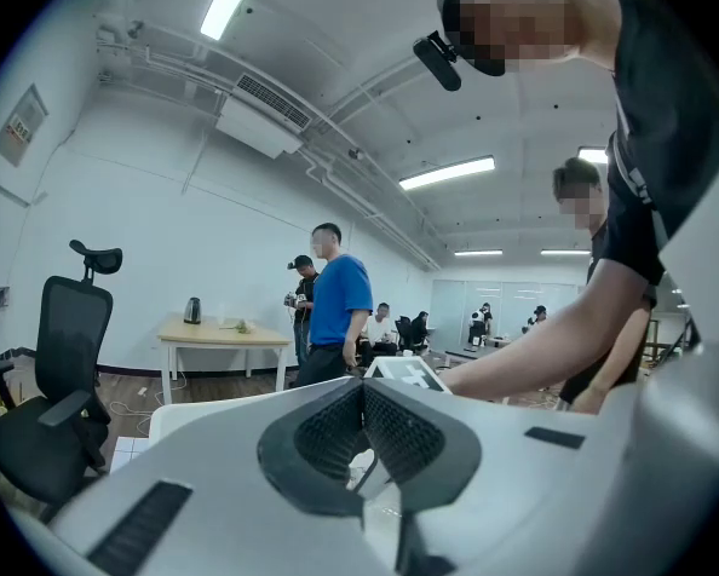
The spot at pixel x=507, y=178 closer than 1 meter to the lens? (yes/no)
No.
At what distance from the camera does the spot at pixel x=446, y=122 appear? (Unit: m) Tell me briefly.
I'd estimate 1.88 meters.
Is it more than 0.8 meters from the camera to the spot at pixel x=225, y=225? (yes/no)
Yes.
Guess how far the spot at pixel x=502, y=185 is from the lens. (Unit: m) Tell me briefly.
Around 2.79 meters.
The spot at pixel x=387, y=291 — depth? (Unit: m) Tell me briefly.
4.56 meters or so.
